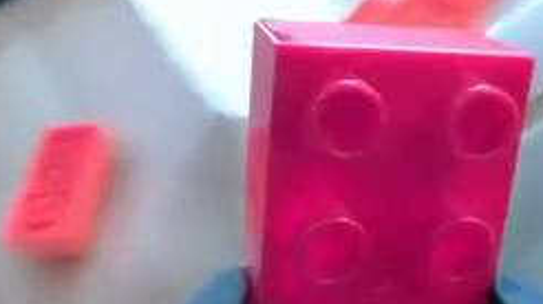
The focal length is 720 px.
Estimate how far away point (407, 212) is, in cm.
8.9
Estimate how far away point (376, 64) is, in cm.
8.3
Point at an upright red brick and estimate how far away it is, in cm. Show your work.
Position in the image: (382, 247)
Edge pixels: (252, 255), (495, 269)
Size in pixels = √((495 − 252)² + (269 − 255)²) = 243 px
Physical size ≈ 3.1 cm
Distance from the camera = focal length × physical size / size in pixels = 720 × 3.1 / 243 = 9.2 cm
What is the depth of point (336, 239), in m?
0.089
